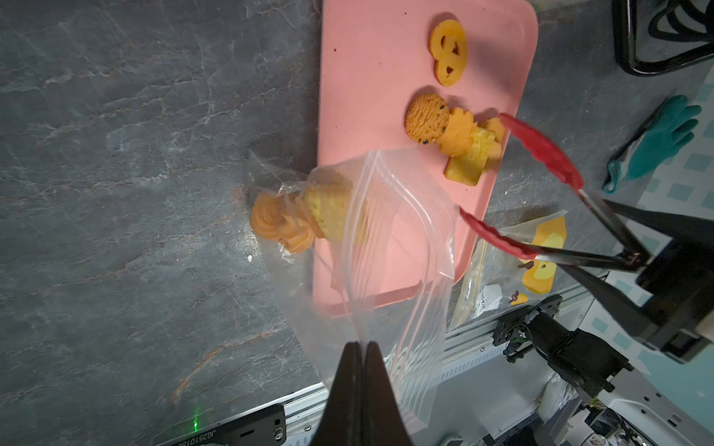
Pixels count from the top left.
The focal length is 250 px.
**Question:** How far off is pixel (198, 286) from whoever took this picture, in mm? Return JSON.
**Answer:** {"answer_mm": 216}

**Question:** How far off is pixel (190, 93) from whoever took this picture, in mm? Return JSON.
**Answer:** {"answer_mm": 164}

**Question:** How far off is pixel (431, 114) from whoever took this picture, in mm? Return JSON.
**Answer:** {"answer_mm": 227}

**Question:** How far off is pixel (110, 345) from whoever took this picture, in mm? Return JSON.
**Answer:** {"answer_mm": 205}

**Question:** How far off is pixel (247, 52) from whoever took this picture, in mm? Return JSON.
**Answer:** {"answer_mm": 168}

**Question:** How far off is pixel (386, 49) from whoever took this picture, in mm? Return JSON.
**Answer:** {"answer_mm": 202}

**Question:** Camera-to-pixel (234, 245) range, in mm? Return JSON.
**Answer:** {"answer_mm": 216}

